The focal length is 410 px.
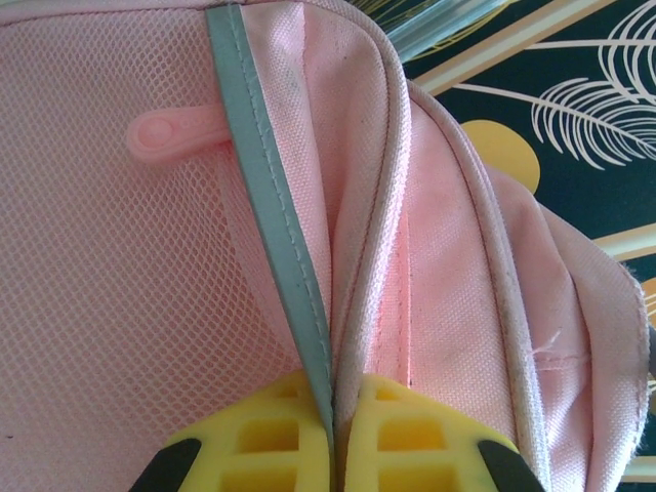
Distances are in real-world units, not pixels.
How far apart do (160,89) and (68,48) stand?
0.111ft

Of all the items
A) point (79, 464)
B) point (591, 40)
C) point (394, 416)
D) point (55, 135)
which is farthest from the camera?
point (591, 40)

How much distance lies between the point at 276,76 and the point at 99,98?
0.06 metres

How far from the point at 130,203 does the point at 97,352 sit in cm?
4.1

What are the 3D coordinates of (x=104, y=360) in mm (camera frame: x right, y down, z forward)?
(-58, 29, 105)

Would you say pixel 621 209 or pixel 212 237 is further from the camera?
pixel 621 209

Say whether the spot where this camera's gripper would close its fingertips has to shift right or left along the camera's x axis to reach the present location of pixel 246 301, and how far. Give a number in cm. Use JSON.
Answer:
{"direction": "left", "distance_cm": 2.2}

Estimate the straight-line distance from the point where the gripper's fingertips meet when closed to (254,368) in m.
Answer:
0.02

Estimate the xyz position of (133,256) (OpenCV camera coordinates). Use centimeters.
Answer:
(-5.3, 0.2, 11.2)

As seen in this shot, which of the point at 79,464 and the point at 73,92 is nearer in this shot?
the point at 79,464

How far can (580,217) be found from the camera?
0.62m

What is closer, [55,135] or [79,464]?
[79,464]

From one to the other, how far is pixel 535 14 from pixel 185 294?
0.70 m

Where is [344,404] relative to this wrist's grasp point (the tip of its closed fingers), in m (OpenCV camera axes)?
(0.002, -0.005, -0.019)

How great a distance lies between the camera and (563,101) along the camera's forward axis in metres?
0.60

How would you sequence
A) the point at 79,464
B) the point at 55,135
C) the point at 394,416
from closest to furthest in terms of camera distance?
the point at 394,416 → the point at 79,464 → the point at 55,135

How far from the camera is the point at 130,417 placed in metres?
0.10

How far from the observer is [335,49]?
0.370 feet

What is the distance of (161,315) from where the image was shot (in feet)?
0.35

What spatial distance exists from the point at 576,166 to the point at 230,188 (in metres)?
0.65

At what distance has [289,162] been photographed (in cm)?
10.0

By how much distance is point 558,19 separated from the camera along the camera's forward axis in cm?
58.4

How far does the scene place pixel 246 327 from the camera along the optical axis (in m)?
0.11

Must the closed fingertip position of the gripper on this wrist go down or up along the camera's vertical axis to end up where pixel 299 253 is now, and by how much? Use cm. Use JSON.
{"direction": "up", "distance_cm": 3.3}

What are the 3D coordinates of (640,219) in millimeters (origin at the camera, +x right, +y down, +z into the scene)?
(455, -41, 582)

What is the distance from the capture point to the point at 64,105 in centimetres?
12.1

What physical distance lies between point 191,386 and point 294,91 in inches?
3.21
